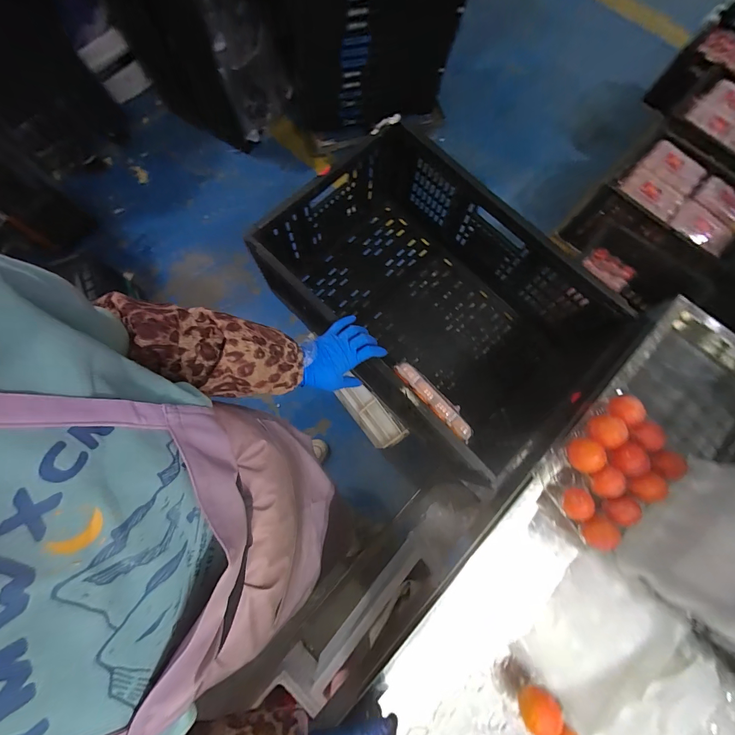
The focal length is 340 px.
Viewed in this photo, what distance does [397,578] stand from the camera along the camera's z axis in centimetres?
107.1

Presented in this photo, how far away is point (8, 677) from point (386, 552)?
3.760 feet

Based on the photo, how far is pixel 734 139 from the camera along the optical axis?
1.156 metres

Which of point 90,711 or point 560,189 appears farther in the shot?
point 560,189

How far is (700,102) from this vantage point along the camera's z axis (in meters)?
1.157

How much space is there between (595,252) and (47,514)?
1309mm

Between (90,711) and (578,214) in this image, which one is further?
(578,214)

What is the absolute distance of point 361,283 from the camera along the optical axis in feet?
2.646

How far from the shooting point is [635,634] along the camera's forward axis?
44.2 cm

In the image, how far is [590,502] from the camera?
43.1 cm

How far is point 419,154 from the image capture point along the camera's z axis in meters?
0.720

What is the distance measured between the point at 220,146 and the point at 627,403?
5.761 ft

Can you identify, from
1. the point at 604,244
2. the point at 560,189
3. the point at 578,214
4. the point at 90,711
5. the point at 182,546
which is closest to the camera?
the point at 90,711

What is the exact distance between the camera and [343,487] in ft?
4.154

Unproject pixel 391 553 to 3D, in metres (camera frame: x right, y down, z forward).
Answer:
(0.081, 0.634, 1.147)

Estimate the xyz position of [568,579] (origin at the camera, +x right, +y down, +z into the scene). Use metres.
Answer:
(0.274, 0.288, 0.459)

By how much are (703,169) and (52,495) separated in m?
1.761

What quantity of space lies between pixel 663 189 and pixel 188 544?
1.557 m

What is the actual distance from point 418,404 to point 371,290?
0.373 meters

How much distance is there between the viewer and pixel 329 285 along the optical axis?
0.801 metres

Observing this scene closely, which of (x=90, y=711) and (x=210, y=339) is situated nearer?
(x=90, y=711)

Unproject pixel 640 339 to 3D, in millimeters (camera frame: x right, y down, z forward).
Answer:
(429, -43, 528)

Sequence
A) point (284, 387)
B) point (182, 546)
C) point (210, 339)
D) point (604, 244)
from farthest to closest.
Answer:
1. point (604, 244)
2. point (284, 387)
3. point (210, 339)
4. point (182, 546)
